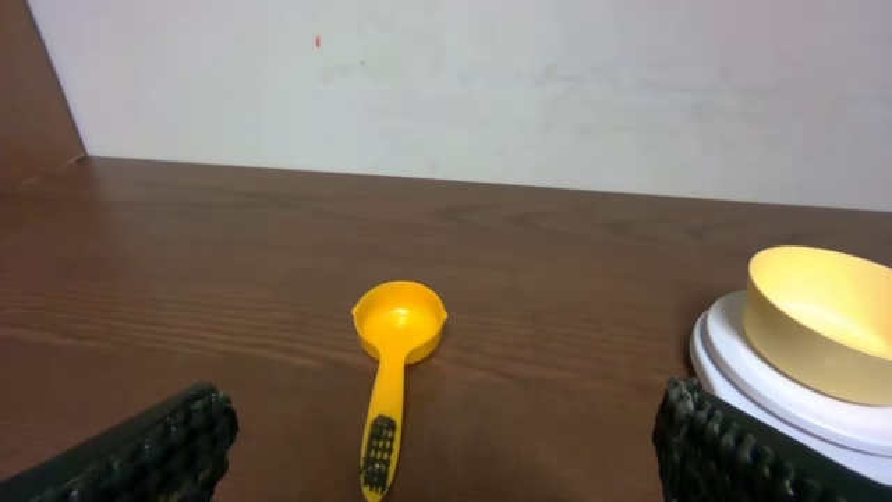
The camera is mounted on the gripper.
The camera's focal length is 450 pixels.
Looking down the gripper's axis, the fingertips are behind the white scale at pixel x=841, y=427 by 11.2 centimetres.
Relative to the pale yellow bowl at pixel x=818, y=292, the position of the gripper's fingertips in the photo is lower.
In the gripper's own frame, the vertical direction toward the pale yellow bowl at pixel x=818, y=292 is down.
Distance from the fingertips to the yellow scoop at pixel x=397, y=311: 25.8 centimetres.
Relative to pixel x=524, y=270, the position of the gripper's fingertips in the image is lower.
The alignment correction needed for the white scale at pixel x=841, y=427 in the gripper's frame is 22.0 centimetres right and 12.7 centimetres down.
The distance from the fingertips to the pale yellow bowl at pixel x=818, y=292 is 35.1 centimetres.
